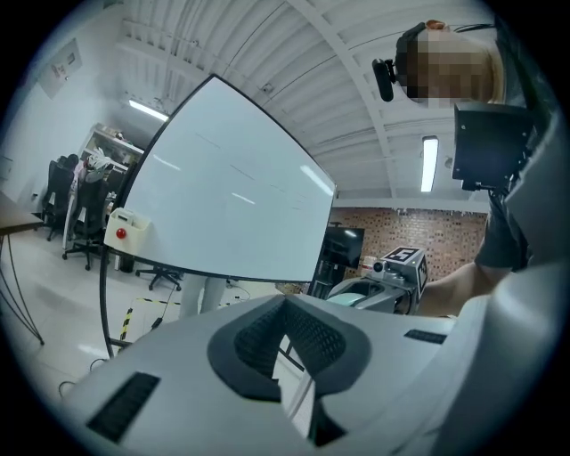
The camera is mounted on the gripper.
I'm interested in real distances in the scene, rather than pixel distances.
What's the length of the vector from the spot at pixel column 336, row 236 to the spot at pixel column 333, row 143?
=> About 2078 millimeters
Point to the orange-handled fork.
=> Not in the image
Any whiteboard in view? Write 1 for yes and 0 for no.
=> 1
